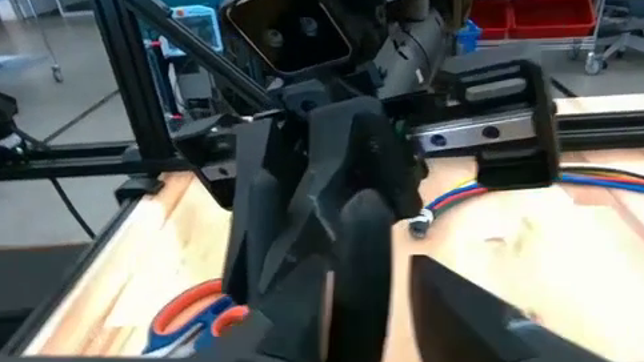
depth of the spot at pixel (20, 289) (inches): 61.8
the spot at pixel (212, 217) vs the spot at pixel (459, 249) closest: spot at pixel (459, 249)
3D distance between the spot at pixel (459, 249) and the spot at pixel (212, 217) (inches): 10.5
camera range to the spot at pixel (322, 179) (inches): 6.8
